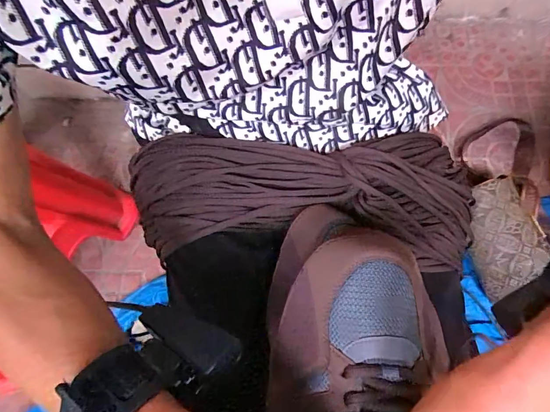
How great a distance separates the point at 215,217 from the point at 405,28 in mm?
222

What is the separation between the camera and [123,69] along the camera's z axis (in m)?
0.22

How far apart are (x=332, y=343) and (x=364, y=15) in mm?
213

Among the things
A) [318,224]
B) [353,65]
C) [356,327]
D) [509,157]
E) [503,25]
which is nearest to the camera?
[356,327]

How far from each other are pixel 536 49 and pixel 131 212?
3.170ft

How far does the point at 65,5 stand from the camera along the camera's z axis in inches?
7.29

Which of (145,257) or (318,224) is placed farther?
(145,257)

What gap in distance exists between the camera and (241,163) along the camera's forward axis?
1.096ft

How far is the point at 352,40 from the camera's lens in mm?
239

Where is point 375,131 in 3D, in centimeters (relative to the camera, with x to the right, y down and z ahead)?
(10.1, -7.5, 34.1)

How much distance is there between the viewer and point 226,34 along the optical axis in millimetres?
231

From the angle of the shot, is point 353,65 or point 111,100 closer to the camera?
point 353,65

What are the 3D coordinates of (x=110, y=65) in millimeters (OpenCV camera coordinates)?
(-96, -84, 213)

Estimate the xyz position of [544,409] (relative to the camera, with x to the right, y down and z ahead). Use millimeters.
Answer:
(105, 79, 130)

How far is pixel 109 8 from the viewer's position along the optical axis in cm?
19.0

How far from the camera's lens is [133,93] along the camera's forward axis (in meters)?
0.24

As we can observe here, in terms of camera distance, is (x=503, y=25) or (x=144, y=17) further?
(x=503, y=25)

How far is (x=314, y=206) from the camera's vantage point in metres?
0.33

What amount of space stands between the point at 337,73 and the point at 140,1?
137mm

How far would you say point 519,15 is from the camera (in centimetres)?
78.5

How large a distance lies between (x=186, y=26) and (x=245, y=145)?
0.13 m

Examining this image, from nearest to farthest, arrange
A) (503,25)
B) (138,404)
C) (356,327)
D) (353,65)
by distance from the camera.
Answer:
1. (138,404)
2. (356,327)
3. (353,65)
4. (503,25)

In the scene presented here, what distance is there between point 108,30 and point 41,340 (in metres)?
0.17
